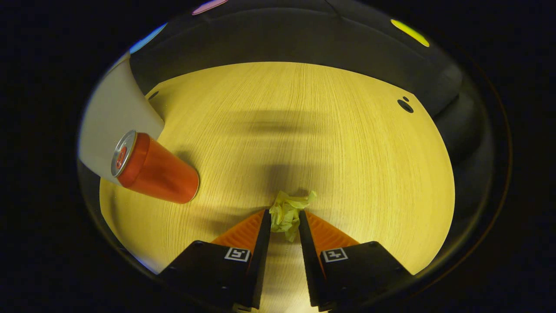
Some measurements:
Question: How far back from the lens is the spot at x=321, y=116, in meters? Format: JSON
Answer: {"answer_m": 0.210}

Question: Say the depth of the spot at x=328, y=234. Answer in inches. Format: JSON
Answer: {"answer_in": 3.5}

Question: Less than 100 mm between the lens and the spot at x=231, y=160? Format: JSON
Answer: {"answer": false}

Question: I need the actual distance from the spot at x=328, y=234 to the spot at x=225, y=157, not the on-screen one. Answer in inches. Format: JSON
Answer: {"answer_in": 6.4}

